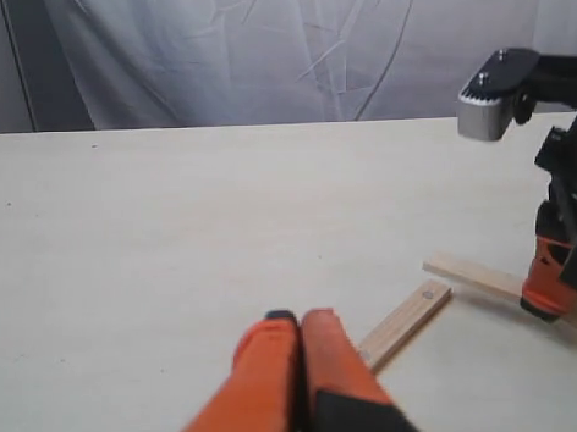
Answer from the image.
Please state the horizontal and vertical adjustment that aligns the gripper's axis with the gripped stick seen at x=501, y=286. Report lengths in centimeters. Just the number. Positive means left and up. -14, -14
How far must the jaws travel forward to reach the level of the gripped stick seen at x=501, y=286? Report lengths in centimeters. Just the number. 27
